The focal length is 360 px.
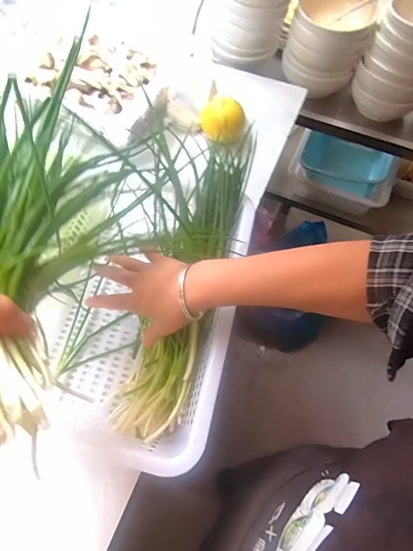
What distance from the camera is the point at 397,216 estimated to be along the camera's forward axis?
1121 mm

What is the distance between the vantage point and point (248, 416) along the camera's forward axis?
1.191m

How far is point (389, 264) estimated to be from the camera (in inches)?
11.76

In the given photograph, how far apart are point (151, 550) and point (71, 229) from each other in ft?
3.090

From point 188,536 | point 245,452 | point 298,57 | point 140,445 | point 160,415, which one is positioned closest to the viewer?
point 140,445

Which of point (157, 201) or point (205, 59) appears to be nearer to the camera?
point (157, 201)

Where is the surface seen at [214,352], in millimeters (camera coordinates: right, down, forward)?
(10, 90, 418)

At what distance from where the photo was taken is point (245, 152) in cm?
48.3

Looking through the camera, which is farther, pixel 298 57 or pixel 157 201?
pixel 298 57

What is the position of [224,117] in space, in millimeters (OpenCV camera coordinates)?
(33, -298, 672)

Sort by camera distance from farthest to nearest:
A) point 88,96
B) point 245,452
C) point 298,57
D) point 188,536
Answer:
point 245,452 > point 188,536 > point 298,57 > point 88,96

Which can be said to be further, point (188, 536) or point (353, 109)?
point (188, 536)

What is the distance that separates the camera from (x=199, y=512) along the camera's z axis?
1054 mm

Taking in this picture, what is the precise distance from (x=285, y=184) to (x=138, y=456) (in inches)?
36.95

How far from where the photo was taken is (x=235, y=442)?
3.788 feet

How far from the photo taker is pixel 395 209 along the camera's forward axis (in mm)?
1121

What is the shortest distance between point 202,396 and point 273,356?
989mm

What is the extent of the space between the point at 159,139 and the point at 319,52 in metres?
0.557

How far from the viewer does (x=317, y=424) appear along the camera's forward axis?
1196 millimetres

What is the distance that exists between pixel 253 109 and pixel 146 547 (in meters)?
1.160

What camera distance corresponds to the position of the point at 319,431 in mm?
1180

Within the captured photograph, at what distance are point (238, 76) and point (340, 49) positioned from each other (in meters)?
0.235

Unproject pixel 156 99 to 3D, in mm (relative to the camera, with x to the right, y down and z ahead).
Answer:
(-99, -346, 700)
